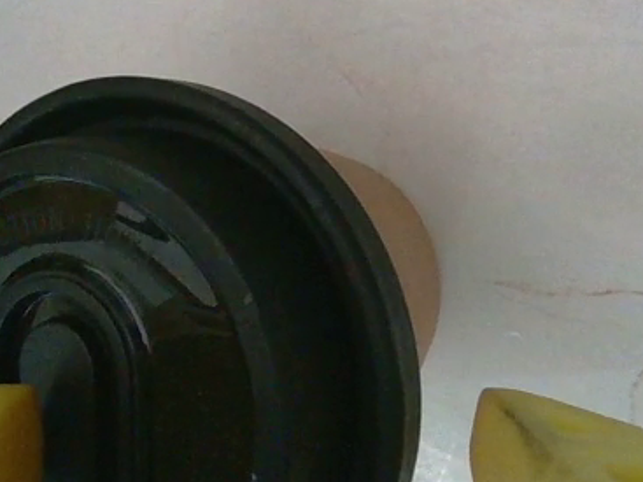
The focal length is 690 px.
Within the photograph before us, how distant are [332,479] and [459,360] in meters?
0.095

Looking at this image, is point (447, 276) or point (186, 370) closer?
point (186, 370)

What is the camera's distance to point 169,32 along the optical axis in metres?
0.198

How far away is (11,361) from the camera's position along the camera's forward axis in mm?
98

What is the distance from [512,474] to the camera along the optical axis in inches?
3.43

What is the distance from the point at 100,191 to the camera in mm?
89

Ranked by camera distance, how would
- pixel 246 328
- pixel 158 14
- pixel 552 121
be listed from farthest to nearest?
pixel 158 14 → pixel 552 121 → pixel 246 328

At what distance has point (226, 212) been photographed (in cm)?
8.5

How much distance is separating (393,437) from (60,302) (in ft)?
0.156

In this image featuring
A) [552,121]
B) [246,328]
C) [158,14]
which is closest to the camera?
[246,328]

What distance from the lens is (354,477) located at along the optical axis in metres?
0.093

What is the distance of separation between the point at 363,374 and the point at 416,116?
0.099 meters

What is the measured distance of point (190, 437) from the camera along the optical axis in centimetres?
8.7

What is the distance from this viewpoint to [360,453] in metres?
0.092

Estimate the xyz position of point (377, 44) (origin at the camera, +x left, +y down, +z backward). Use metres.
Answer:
(-0.014, -0.051, -0.176)

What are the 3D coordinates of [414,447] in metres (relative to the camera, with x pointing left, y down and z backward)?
(-0.012, 0.027, -0.095)

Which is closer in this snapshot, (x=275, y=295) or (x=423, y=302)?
(x=275, y=295)

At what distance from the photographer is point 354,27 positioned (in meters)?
0.178

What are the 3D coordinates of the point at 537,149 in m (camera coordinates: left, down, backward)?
(-0.050, -0.022, -0.166)

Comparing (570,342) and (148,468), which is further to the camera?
(570,342)

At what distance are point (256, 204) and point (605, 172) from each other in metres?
0.103

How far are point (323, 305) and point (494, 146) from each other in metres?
0.096
